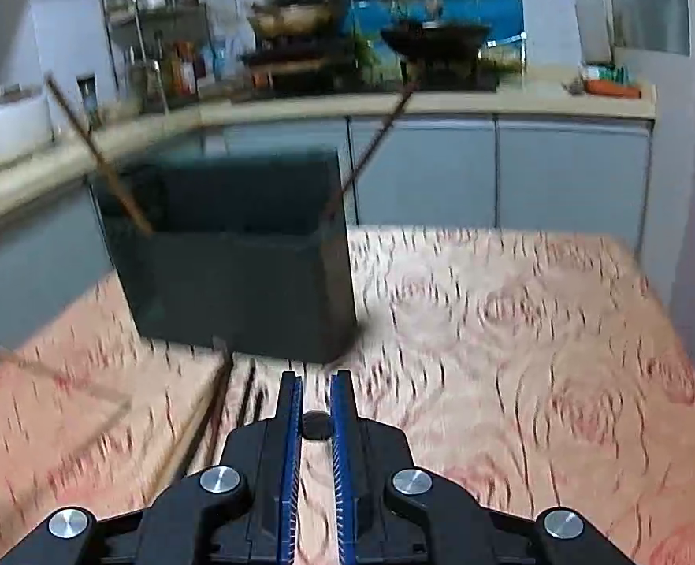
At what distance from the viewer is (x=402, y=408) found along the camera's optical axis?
34.1 centimetres

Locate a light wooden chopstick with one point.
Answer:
(0, 353)

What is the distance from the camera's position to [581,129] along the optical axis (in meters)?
0.984

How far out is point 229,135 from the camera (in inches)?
50.20

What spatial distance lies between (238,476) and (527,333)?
0.371 m

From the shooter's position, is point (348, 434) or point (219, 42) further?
point (219, 42)

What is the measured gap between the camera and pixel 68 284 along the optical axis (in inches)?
35.38

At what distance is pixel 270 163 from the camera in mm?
361

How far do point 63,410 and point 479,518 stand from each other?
0.395 m

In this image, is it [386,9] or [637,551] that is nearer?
[637,551]

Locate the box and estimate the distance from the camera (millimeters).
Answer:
[240,280], 371 millimeters

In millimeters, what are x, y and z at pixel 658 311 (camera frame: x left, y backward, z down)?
(-303, -402, 30)

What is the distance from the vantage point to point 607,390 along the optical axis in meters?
0.325

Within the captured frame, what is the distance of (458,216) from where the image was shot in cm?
118.7

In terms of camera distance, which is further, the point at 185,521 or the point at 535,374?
the point at 535,374

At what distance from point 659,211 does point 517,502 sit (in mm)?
926

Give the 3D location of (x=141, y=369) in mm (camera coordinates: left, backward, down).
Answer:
(185, -406, 79)

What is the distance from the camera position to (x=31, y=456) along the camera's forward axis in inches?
11.97

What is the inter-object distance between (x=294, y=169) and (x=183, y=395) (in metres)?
0.201
